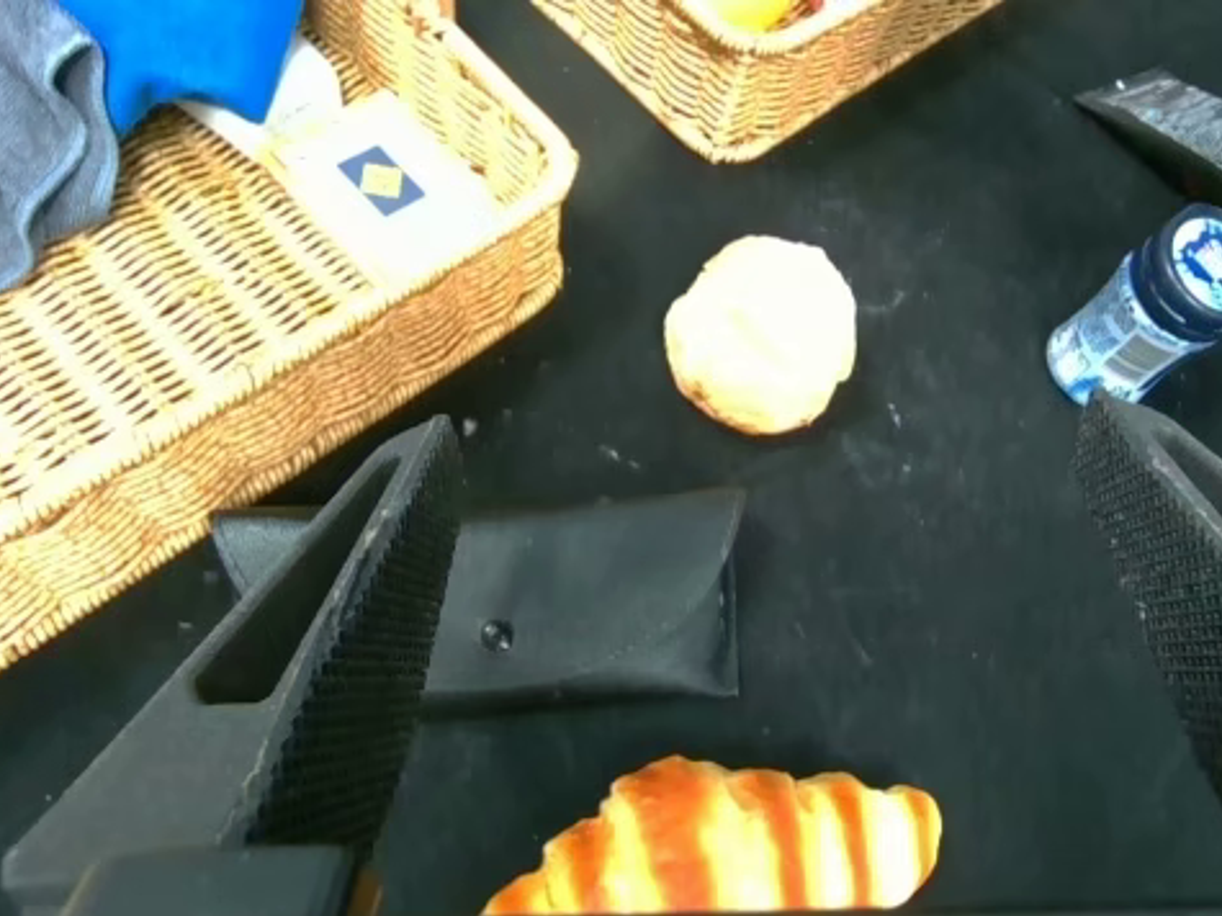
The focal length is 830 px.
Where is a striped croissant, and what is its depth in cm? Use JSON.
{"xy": [708, 837], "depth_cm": 23.4}
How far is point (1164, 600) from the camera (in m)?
0.102
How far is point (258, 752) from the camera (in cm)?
6.7
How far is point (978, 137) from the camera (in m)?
0.450
